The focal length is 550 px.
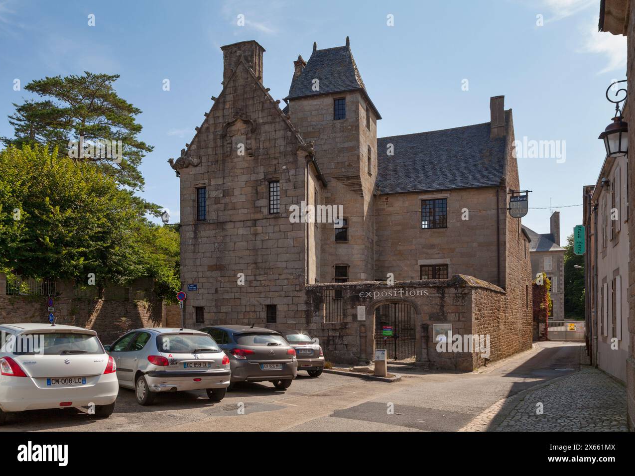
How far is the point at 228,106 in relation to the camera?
26.0m

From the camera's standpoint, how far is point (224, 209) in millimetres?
25553

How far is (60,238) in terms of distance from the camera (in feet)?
87.7

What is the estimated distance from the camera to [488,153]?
29583mm

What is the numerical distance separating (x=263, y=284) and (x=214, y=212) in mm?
4281

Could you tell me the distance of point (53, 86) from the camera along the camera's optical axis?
1374 inches

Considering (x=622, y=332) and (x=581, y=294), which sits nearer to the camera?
(x=622, y=332)

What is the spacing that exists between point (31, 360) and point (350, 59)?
2428cm

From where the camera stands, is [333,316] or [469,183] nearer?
[333,316]

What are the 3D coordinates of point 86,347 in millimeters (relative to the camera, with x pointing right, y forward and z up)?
(-3808, 9062, -1801)

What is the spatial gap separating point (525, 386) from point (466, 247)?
535 inches

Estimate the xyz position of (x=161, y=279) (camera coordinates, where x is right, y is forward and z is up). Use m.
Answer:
(-10.17, 35.88, -2.71)

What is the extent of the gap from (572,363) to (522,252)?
11052 mm

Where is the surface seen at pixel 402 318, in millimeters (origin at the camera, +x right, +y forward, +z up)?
(4110, 26572, -3904)

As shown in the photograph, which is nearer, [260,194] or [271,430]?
[271,430]

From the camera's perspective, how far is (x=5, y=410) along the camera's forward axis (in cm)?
802

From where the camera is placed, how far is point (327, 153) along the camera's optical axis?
28.0 metres

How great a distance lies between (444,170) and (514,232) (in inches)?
211

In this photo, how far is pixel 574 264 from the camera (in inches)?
2786

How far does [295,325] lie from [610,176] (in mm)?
12957

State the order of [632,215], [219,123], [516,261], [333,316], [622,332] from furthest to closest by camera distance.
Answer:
[516,261]
[219,123]
[333,316]
[622,332]
[632,215]

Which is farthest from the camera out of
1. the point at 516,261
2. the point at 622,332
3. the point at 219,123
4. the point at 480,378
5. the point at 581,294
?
the point at 581,294

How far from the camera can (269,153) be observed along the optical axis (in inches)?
982
